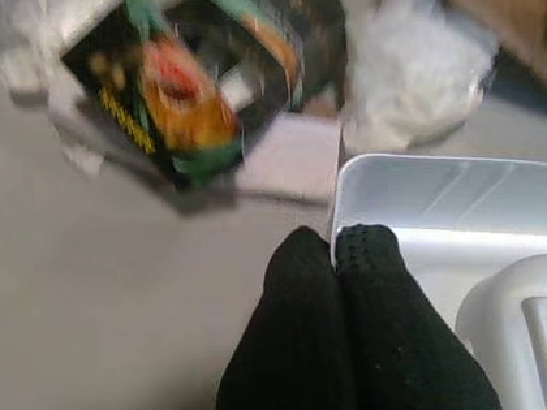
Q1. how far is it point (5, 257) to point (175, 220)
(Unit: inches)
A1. 2.2 inches.

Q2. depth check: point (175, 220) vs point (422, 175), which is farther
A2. Point (175, 220).

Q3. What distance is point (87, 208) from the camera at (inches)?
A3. 7.3 inches.

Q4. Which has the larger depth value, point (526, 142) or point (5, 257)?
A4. Point (526, 142).

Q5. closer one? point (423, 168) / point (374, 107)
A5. Point (423, 168).

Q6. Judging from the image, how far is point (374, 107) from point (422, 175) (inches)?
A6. 2.6 inches.

